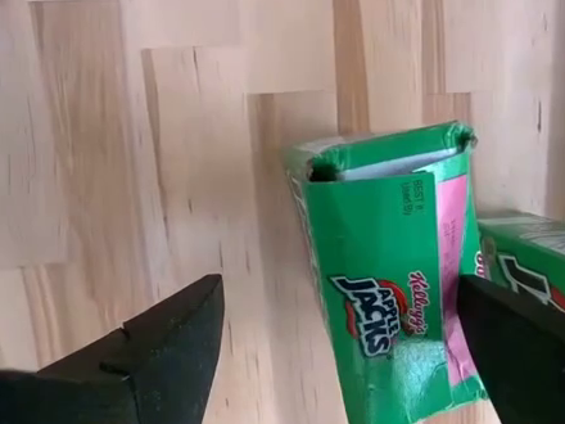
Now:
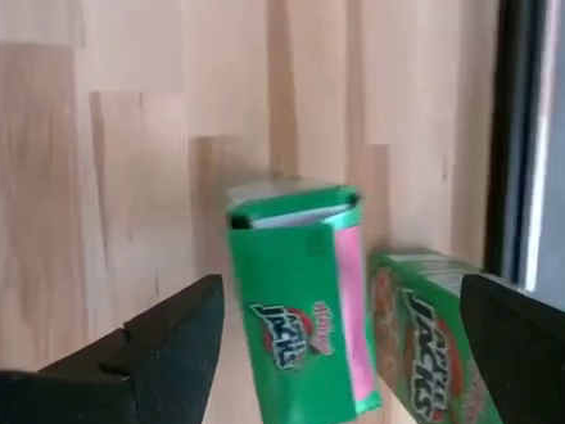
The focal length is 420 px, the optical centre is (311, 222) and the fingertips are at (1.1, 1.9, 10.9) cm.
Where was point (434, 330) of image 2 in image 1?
[547, 304]
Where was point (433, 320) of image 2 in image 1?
[545, 292]
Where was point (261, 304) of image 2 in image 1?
[346, 277]
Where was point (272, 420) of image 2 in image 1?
[361, 416]
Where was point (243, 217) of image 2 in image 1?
[329, 167]
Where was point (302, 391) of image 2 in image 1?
[394, 380]
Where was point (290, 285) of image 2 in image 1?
[382, 252]
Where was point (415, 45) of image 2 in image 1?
out of view
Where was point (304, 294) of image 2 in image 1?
[399, 262]
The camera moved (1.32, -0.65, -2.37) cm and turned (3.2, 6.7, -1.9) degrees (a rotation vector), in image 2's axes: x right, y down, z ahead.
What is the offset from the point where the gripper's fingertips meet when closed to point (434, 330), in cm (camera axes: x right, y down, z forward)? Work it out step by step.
Match in image 1: (547, 304)
Lens distortion: small
Without the rotation = (547, 304) rotated by (-3.2, -6.7, 1.9) degrees = (486, 330)
Shift in x = 486 - 434 = 52 px
Pixels from centre = 486 - 311 = 175 px
Depth = (focal length * move right - pixels from centre * move ahead) / shift = (420 * 1.32 - 175 * (-2.37)) / 52 = (554.4 - (-414.75)) / 52 = 969.15 / 52 = 18.6 cm
Right of the camera = (x - centre x) * depth / focal length = (434 - 311) * 18.6 / 420 = 5.4 cm
Down from the camera = (y - centre y) * depth / focal length = (330 - 222) * 18.6 / 420 = 4.8 cm
Offset = (right, down, depth) - fingertips = (5.4, 4.8, 18.6) - (1.1, 1.9, 10.9) = (4.3, 2.9, 7.7) cm
Would closing now pinch that exact spot? no
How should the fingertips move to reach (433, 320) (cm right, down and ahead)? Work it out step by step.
Match in image 1: (545, 292)
Lens distortion: small
Without the rotation = (545, 292) rotated by (-3.2, -6.7, 1.9) degrees = (484, 318)
Shift in x = 484 - 433 = 51 px
Pixels from centre = 484 - 311 = 173 px
Depth = (focal length * move right - pixels from centre * move ahead) / shift = (420 * 1.32 - 173 * (-2.37)) / 51 = (554.4 - (-410.01)) / 51 = 964.41 / 51 = 18.9 cm
Right of the camera = (x - centre x) * depth / focal length = (433 - 311) * 18.9 / 420 = 5.5 cm
Down from the camera = (y - centre y) * depth / focal length = (320 - 222) * 18.9 / 420 = 4.4 cm
Offset = (right, down, depth) - fingertips = (5.5, 4.4, 18.9) - (1.1, 1.9, 10.9) = (4.4, 2.5, 8.0) cm
Would closing now pinch that exact spot? no
